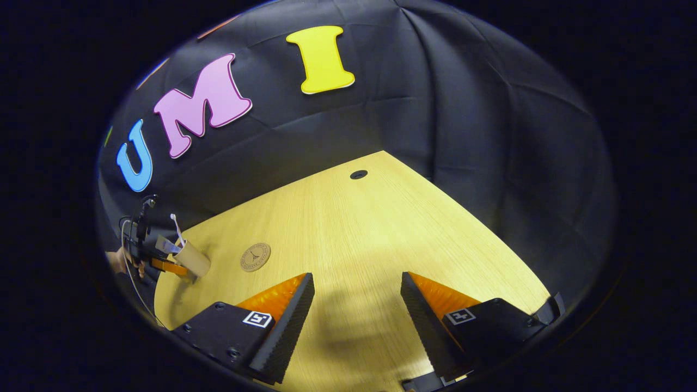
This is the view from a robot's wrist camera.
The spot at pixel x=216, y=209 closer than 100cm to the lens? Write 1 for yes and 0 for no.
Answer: 1
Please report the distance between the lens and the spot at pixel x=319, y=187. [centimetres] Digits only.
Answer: 53.7
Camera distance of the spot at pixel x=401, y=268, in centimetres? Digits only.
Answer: 23.2
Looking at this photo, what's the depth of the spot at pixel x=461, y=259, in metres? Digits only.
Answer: 0.205
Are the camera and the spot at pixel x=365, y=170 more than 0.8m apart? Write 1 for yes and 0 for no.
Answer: 0
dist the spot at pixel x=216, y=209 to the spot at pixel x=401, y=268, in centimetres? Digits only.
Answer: 75.0
